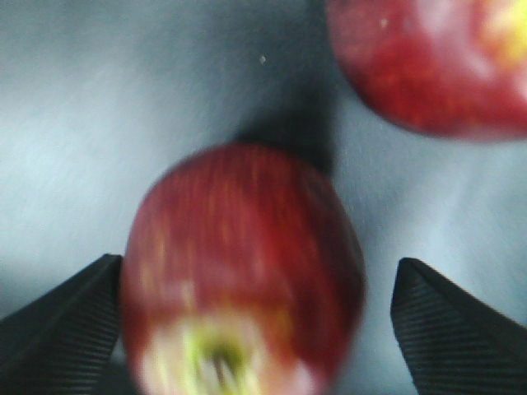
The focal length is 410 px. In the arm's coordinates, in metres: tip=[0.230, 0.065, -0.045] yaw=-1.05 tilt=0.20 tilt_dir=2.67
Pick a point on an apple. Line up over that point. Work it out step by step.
Apple: at (242, 280)
Where the gripper would land: (264, 284)
Gap right in the image: about -0.001 m
Gap up in the image: about 0.022 m
Image right, in the arm's axes = (cos(yaw), sin(yaw)) = (cos(-1.05), sin(-1.05)) = (0.498, -0.867)
Image up, in the arm's axes = (-sin(yaw), cos(yaw)) = (0.867, 0.498)
Move = gap right * image right + gap up * image up = -0.001 * (0.498, -0.867) + 0.022 * (0.867, 0.498) = (0.019, 0.012) m
Goal = tip + move = (0.230, 0.065) + (0.019, 0.012) = (0.249, 0.077) m
Length of the move = sqrt(0.019^2 + 0.012^2) = 0.022 m
Lined up already (within 0.02 m)? 0.022 >= 0.02, so no
